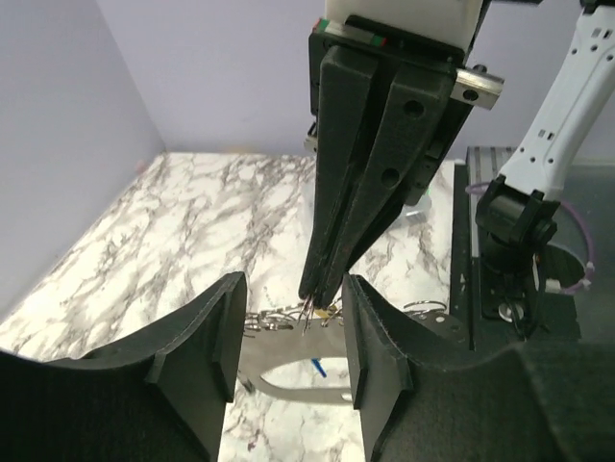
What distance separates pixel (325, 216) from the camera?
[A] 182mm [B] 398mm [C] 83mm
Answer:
[A] 182mm
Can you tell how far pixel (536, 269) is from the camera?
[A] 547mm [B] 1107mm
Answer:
[A] 547mm
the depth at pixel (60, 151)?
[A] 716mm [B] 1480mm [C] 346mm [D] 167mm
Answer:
[A] 716mm
